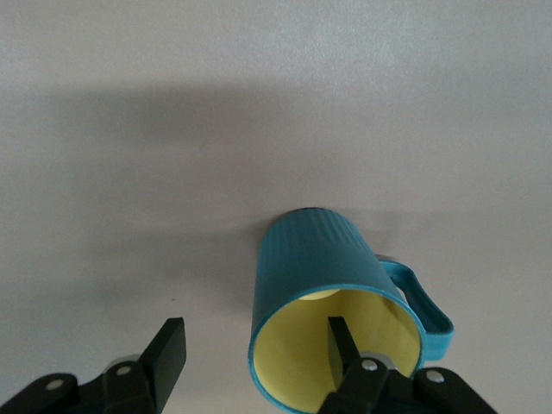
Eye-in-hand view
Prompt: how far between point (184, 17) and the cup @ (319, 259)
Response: 146 millimeters

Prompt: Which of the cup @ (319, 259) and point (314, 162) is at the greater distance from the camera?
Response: point (314, 162)

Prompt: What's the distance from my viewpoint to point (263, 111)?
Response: 198 millimeters

